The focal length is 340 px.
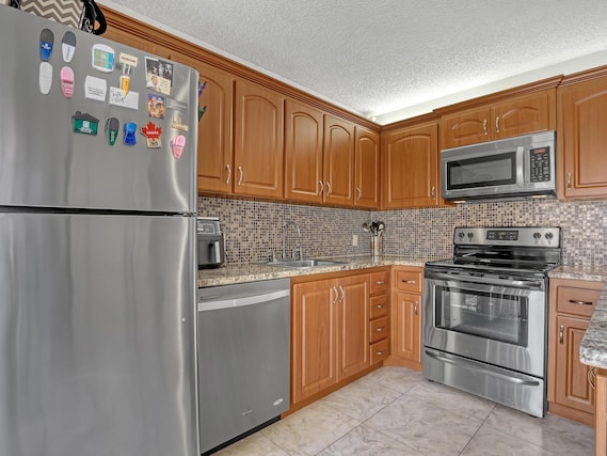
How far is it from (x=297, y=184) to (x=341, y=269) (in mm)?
706

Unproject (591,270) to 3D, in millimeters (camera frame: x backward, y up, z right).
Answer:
(-2254, -274, 1848)

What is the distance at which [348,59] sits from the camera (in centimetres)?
250

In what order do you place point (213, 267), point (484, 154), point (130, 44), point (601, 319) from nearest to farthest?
point (601, 319)
point (130, 44)
point (213, 267)
point (484, 154)

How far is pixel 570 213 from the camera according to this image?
260cm

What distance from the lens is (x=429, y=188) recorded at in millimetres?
3045

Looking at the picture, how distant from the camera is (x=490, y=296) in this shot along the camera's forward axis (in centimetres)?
238

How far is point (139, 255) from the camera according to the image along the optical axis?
1.10m

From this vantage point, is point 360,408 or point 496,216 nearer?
point 360,408

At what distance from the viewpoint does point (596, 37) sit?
2279 mm

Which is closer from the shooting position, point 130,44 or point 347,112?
point 130,44

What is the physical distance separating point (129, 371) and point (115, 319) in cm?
18

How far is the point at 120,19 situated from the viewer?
1.61 meters

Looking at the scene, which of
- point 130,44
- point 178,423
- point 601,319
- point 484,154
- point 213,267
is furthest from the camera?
point 484,154

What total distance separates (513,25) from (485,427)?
241cm

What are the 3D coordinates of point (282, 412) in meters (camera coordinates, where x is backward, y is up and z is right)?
(-2.03, -1.10, -0.13)

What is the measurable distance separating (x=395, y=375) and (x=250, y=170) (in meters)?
1.99

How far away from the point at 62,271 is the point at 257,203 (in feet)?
5.69

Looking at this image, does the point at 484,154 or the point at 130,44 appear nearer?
the point at 130,44

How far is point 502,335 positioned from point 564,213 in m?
1.08

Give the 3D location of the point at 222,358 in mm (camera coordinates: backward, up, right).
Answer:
(-1694, -654, -410)

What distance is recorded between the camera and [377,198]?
10.9ft

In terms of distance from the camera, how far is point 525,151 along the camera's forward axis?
8.18 ft
